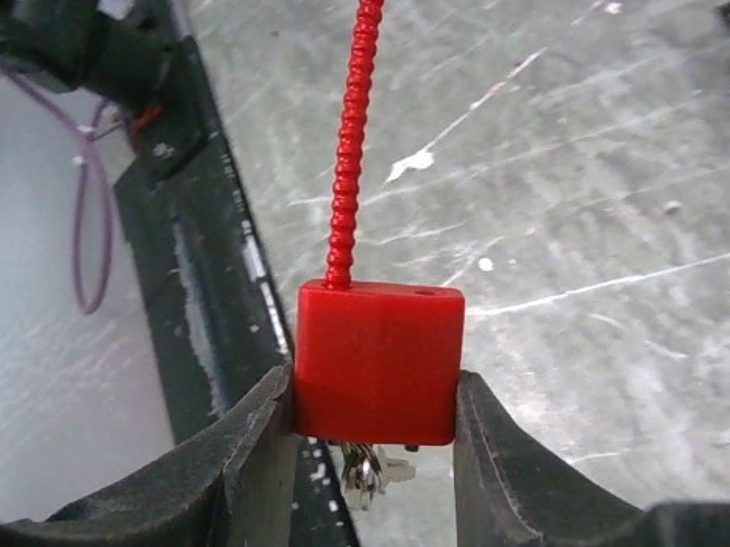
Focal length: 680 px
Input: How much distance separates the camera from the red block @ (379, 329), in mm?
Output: 134 millimetres
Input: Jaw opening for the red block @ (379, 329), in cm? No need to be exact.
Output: 3 centimetres
